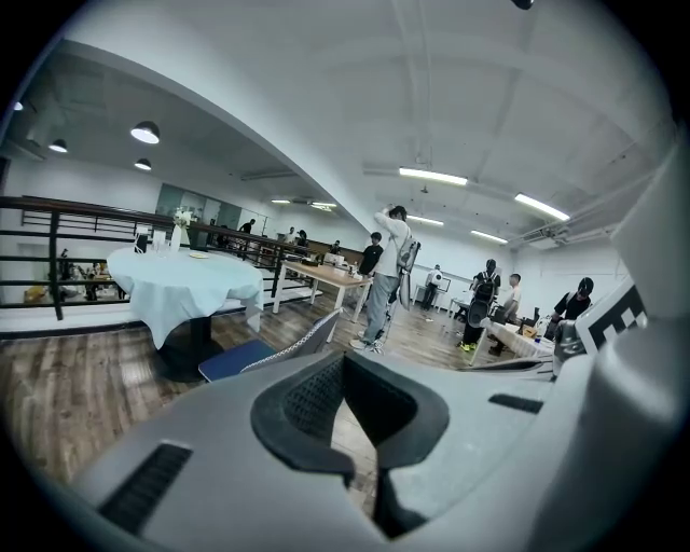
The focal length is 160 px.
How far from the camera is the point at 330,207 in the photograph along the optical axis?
5.746 meters

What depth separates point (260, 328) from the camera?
1.680m

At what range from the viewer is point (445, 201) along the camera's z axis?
425.2 cm

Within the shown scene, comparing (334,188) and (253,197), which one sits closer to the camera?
(334,188)

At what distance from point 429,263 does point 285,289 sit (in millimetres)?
4693

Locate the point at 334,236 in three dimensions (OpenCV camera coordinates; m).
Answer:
(-0.289, -1.334, 5.842)

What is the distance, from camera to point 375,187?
4.741m

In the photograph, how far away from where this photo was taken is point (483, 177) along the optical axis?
2682 millimetres

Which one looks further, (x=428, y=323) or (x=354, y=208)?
(x=354, y=208)

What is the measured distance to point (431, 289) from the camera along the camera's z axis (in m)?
4.950

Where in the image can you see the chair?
(270, 352)

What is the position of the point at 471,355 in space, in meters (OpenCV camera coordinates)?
(2.286, 1.459, 2.270)

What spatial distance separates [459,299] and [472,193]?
9.046 feet

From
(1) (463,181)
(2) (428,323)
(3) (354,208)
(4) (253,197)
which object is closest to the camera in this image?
(1) (463,181)

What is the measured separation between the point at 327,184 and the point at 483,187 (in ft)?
11.784

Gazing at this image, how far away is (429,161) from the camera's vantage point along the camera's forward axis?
7.869 feet

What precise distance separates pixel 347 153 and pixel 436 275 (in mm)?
4096

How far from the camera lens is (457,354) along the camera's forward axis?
224.3 cm
